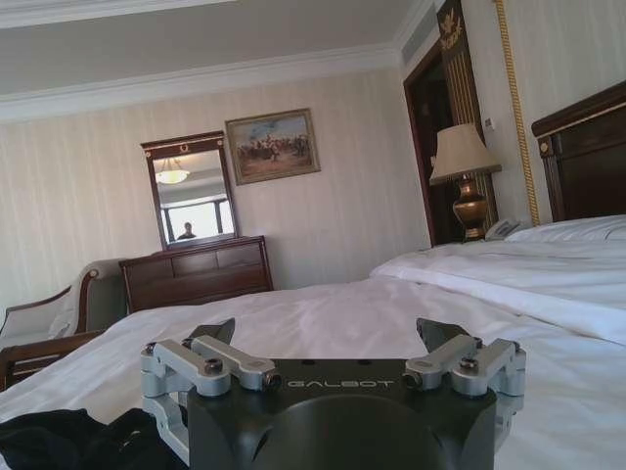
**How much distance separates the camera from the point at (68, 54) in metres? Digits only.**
2.85

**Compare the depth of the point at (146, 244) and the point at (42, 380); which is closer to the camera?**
point at (42, 380)

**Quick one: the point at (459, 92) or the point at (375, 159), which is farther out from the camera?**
point at (375, 159)

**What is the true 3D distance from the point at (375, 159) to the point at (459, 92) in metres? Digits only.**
1.10

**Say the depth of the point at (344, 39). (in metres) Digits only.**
3.41

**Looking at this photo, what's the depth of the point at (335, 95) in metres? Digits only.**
3.61

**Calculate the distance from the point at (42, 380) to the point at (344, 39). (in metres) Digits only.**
3.42

